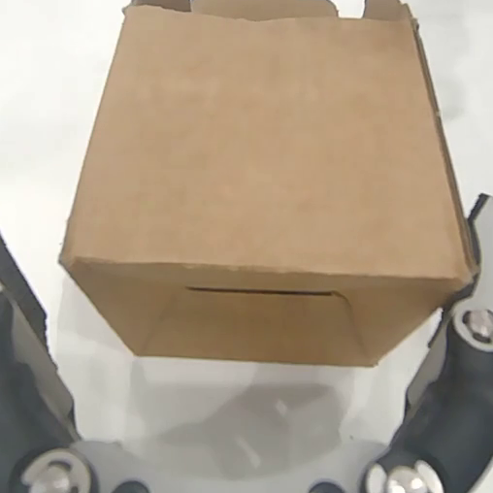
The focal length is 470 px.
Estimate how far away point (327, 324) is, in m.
0.115
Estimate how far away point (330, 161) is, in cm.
10.4
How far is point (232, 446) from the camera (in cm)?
14.3
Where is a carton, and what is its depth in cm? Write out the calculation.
Position in the image: (266, 162)
Opposite edges: (80, 176), (452, 169)
Size in the image = √((452 − 80)² + (176 − 169)²) = 372 px
Physical size ≈ 8.3 cm
Depth = focal length × physical size / size in the image = 470 × 8.3 / 372 = 10.5 cm
